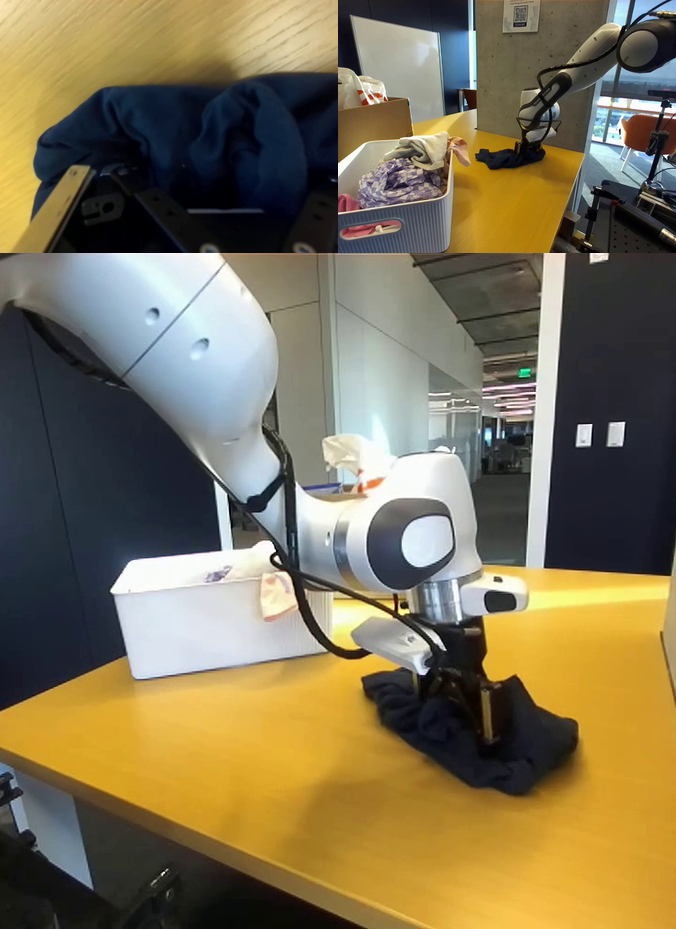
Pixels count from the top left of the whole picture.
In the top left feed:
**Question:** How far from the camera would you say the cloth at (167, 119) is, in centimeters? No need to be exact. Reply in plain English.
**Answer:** The cloth at (167, 119) lies at roughly 14 centimeters from the camera.

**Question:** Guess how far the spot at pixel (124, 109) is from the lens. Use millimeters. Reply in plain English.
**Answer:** Seen from the camera, the spot at pixel (124, 109) lies at a depth of 137 millimeters.

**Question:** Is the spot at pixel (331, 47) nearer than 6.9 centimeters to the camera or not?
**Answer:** No

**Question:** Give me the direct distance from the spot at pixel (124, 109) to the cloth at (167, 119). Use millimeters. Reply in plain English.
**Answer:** A string stretched from the spot at pixel (124, 109) to the cloth at (167, 119) would measure 24 millimeters.

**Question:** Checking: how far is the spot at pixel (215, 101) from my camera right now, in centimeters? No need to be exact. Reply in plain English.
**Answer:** From where the picture was taken, the spot at pixel (215, 101) is about 13 centimeters away.

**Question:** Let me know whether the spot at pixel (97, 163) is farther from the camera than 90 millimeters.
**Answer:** Yes

